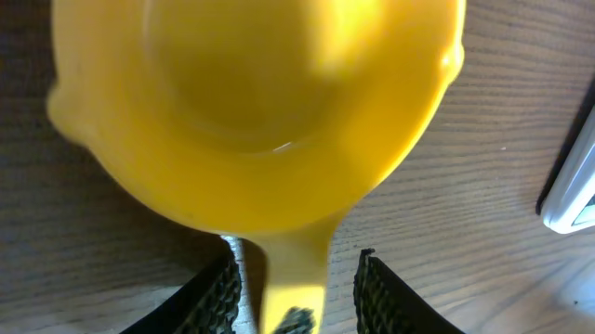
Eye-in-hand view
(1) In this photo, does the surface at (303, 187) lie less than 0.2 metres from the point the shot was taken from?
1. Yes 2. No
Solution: 1
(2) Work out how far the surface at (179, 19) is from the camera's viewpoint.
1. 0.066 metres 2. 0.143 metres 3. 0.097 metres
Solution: 1
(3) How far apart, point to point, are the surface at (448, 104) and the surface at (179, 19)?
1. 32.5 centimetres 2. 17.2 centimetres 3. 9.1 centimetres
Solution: 3
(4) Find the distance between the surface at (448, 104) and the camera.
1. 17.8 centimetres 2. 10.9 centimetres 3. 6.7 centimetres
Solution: 2
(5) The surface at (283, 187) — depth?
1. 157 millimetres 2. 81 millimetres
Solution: 2
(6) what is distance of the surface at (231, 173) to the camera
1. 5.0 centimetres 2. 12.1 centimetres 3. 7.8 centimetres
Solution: 3
